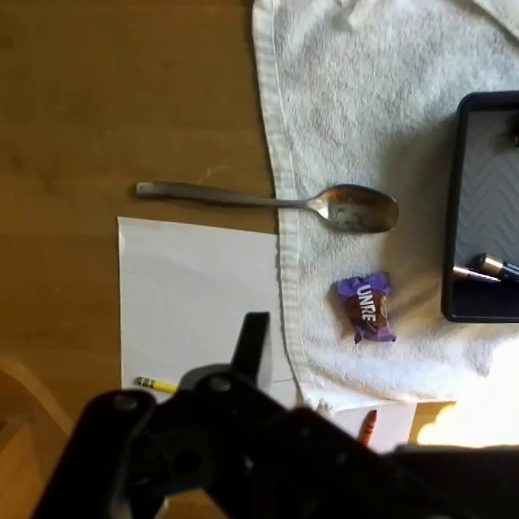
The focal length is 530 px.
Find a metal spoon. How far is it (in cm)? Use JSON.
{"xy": [357, 210], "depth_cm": 41.6}
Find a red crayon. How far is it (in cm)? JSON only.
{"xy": [368, 427], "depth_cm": 51.5}
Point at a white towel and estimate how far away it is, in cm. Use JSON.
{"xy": [357, 107], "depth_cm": 39.6}
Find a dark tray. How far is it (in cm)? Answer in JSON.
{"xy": [453, 210], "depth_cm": 37.5}
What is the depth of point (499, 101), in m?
0.346
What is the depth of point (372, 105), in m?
0.395
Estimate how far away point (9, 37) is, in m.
0.385
